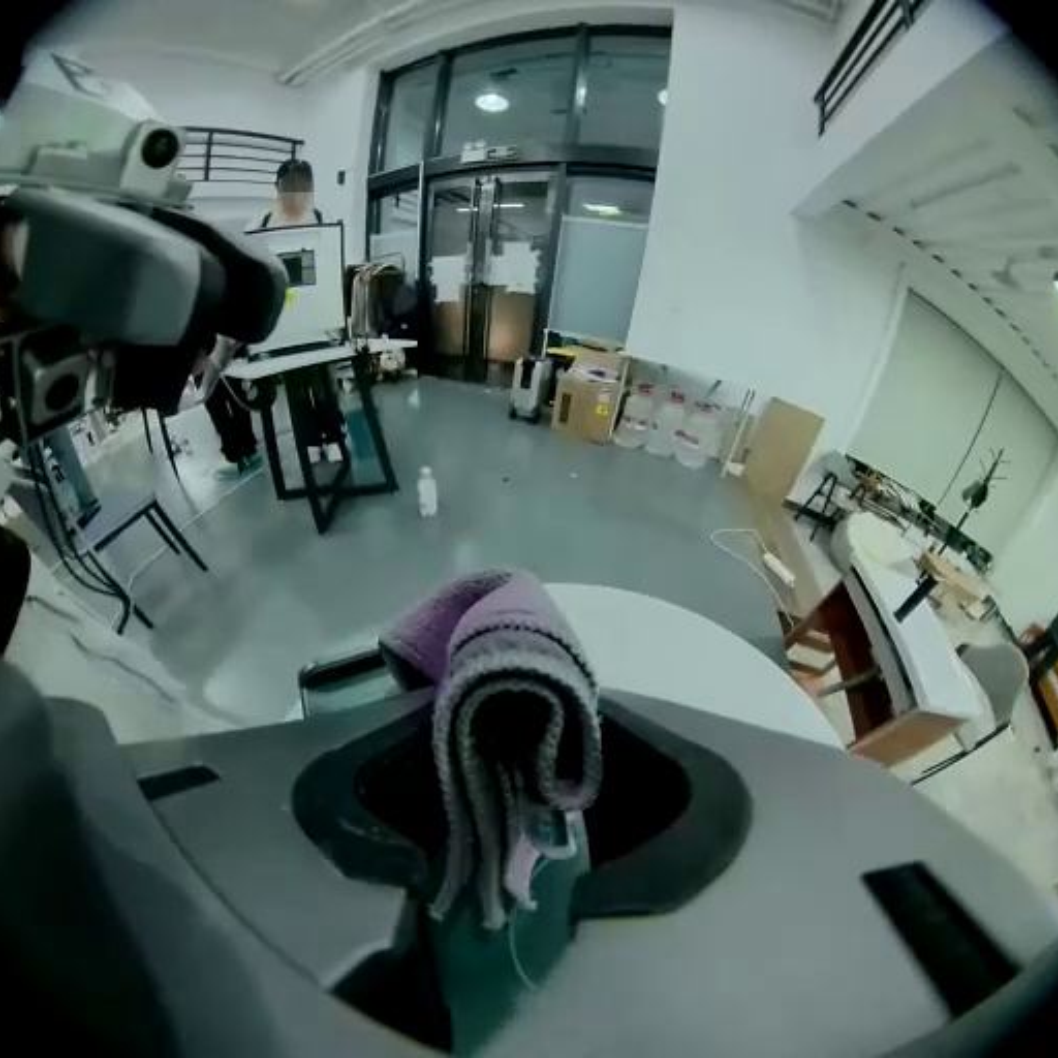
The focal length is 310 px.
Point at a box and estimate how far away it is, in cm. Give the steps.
Pixel: (592, 387)
Opposite edges: (559, 388), (620, 400)
Span in the image = sqrt((620 - 559)^2 + (400 - 388)^2) = 62 px
Real span: about 47.1 cm
Depth = focal length * real span / span in the image = 310 * 47.1 / 62 = 235.5 cm
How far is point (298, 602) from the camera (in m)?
0.958
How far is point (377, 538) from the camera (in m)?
1.267
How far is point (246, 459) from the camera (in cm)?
160.3
